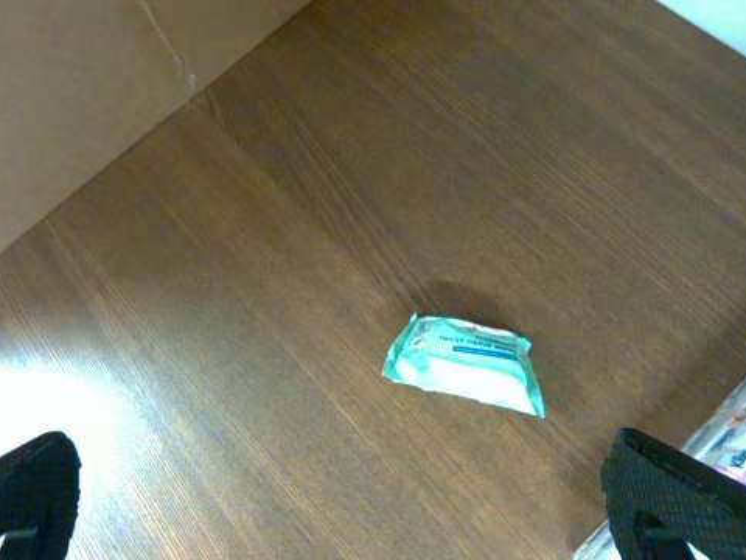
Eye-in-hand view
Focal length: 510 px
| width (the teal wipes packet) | 6.0 cm. |
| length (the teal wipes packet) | 11.3 cm. |
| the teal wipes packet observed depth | 38.6 cm. |
